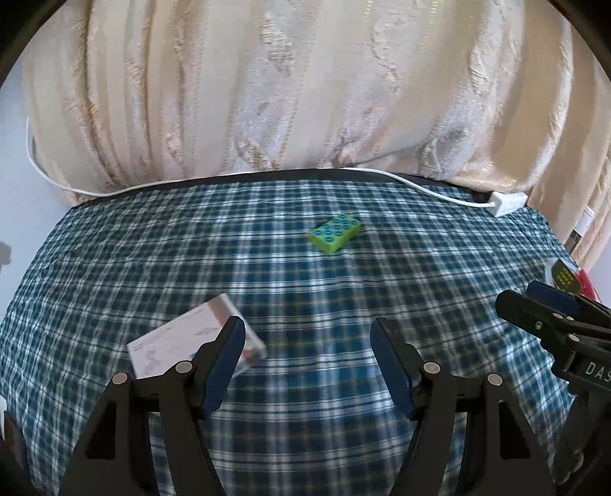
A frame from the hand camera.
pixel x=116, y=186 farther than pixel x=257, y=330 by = 159 mm
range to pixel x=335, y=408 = 141 mm
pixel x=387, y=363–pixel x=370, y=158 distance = 377 mm
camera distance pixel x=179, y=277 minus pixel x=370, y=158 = -158 mm
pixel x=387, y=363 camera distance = 87 mm
